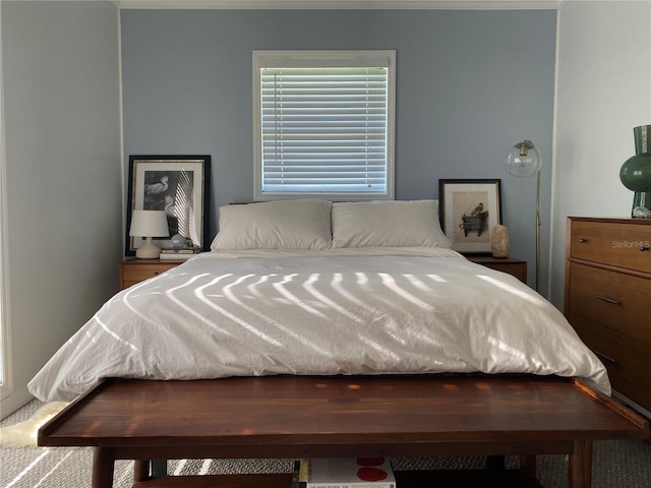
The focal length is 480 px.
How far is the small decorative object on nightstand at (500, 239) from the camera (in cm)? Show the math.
Endpoints: (499, 224), (499, 257)
Physical size ≈ 24.6 cm
Size in the image = 257 − 224 = 33 px
Depth = focal length × physical size ÷ size in the image = 480 × 24.6 ÷ 33 = 357.8 cm
